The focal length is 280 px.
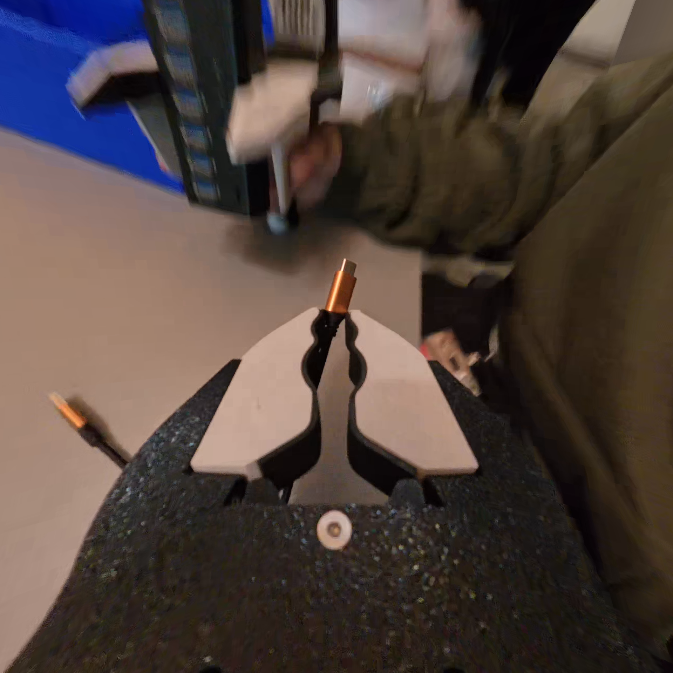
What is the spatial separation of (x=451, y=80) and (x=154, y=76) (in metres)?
0.89

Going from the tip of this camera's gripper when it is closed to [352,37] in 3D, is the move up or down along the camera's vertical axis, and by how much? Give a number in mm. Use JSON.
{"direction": "up", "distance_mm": 450}

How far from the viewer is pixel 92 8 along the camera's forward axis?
1.054ft

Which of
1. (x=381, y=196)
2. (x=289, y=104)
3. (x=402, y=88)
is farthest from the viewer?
(x=402, y=88)

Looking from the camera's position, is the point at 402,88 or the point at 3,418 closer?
the point at 3,418

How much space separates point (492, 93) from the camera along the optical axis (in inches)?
31.74

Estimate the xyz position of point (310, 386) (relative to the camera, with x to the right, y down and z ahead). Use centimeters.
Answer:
(-0.8, 1.5, 8.4)

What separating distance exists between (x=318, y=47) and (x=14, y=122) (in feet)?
0.93

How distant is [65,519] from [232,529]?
187 millimetres

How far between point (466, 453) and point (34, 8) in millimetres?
598

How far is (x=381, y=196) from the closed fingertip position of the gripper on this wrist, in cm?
16.4

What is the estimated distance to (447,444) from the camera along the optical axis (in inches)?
2.67

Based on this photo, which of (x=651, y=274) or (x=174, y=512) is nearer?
(x=174, y=512)

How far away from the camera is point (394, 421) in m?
0.07

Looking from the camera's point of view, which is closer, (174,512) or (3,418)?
(174,512)

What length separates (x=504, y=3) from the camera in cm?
58.7

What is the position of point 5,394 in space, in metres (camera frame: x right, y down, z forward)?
(-0.210, 0.037, 0.179)

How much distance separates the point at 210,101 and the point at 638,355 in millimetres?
279

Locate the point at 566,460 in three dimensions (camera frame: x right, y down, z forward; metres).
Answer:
(0.166, 0.089, 0.204)

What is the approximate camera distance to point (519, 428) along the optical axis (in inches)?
9.61

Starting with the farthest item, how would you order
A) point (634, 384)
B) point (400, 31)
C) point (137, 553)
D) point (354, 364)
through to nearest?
point (400, 31) > point (634, 384) > point (354, 364) > point (137, 553)

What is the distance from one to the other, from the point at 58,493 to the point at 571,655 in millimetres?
234

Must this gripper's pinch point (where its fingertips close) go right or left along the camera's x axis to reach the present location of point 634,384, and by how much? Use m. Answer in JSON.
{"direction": "right", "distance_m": 0.182}

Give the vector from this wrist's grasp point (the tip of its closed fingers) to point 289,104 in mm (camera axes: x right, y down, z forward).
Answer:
(-21, -96, -13)

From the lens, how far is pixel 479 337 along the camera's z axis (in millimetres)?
297

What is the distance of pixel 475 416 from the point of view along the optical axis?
0.246 ft

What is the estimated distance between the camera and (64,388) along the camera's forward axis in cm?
18.6
